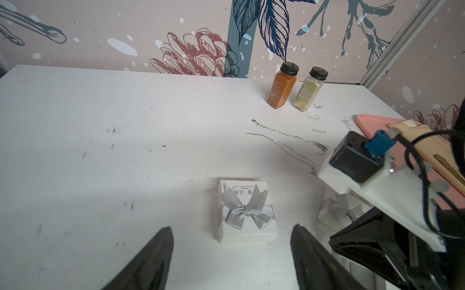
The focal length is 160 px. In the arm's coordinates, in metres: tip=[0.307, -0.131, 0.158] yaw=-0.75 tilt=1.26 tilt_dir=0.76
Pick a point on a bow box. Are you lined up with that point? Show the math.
Bow box: at (246, 214)
Spot straight below the gripper: (207, 275)
Gap right in the image ≈ 0.040 m
Gap up in the image ≈ 0.055 m
Image right, in the arm's axes = (cos(yaw), sin(yaw)) = (cos(-0.75), sin(-0.75)) = (0.732, -0.682)
Image up, in the arm's axes = (-sin(yaw), cos(yaw)) = (0.682, 0.732)
Move = gap right * image right + gap up * image up = 0.040 * (0.732, -0.682) + 0.055 * (0.682, 0.732) = (0.067, 0.013) m
Goal = tip + move = (0.307, -0.131) + (0.067, 0.013) = (0.374, -0.118) m
Length of the move = sqrt(0.067^2 + 0.013^2) = 0.068 m
Lined up (within 0.02 m)? 0.068 >= 0.02, so no
